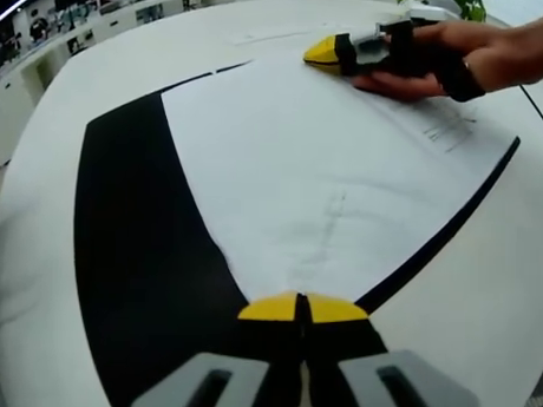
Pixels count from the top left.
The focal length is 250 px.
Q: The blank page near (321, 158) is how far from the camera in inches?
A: Seen from the camera, the blank page near (321, 158) lies at a depth of 7.2 in.
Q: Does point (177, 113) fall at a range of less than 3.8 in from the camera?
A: no
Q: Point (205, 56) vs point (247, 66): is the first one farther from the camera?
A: yes
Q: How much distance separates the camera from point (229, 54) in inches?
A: The range from the camera to point (229, 54) is 13.3 in.
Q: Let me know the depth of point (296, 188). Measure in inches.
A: Seen from the camera, point (296, 188) lies at a depth of 6.6 in.
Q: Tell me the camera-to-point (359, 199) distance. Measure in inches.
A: From where the picture was taken, point (359, 199) is about 6.2 in away.
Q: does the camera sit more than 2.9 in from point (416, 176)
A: yes
